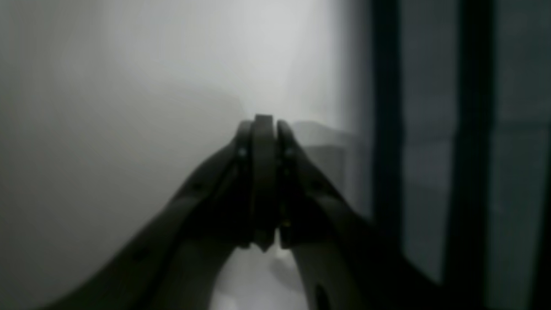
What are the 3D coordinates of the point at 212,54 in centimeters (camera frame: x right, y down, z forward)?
(-2.8, -4.5, 13.1)

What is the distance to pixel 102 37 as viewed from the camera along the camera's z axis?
15.5 cm

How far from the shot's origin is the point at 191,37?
0.439 feet

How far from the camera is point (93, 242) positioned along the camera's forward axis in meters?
0.209

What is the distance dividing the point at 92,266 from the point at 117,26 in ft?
0.572

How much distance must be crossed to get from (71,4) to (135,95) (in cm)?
6.4

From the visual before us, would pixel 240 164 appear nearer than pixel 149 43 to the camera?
Yes

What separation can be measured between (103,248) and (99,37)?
5.54 inches

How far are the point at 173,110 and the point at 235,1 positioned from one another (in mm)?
60

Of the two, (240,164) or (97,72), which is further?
(97,72)

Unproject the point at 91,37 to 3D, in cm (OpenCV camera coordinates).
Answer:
(-10.1, -6.4, 15.9)

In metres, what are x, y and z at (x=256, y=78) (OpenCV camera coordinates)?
(-0.008, -0.032, 0.126)

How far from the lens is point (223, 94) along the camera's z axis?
135 millimetres

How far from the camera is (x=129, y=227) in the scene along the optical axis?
0.612 feet

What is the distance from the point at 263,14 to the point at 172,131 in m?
0.073

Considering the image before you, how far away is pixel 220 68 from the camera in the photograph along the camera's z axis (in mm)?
132

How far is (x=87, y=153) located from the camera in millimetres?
186

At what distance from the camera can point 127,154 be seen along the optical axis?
0.170 m

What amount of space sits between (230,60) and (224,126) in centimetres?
2.9

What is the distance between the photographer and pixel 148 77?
149mm

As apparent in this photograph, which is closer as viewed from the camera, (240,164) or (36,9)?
(240,164)
